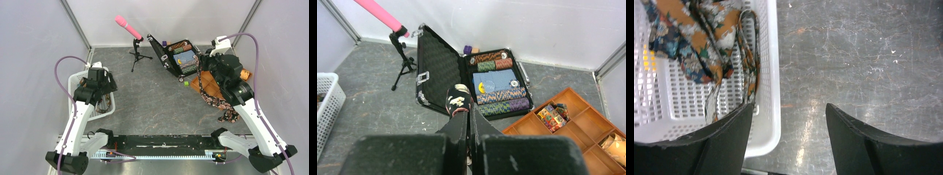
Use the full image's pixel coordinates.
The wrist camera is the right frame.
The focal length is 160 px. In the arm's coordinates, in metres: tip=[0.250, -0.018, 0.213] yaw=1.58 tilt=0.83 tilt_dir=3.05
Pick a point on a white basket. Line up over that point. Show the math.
White basket: at (774, 54)
Where the gripper would land: (779, 91)
Gap right in the picture ≈ -0.010 m
Gap up in the picture ≈ 0.063 m
Picture right, in the arm's axes = (cos(yaw), sin(yaw)) = (cos(1.58), sin(1.58)) = (-0.009, 1.000)
Picture up, in the arm's axes = (-sin(yaw), cos(yaw)) = (-1.000, -0.009)
Move = gap right · picture right + gap up · picture up = -0.010 · (-0.009, 1.000) + 0.063 · (-1.000, -0.009) = (-0.063, -0.011) m
New position = tip + move = (0.250, -0.018) + (-0.063, -0.011) = (0.187, -0.029) m
Distance to move = √((-0.063)² + (-0.011)²) = 0.064 m
Lined up before the move (within 0.02 m)? 0.064 ≥ 0.02, so no
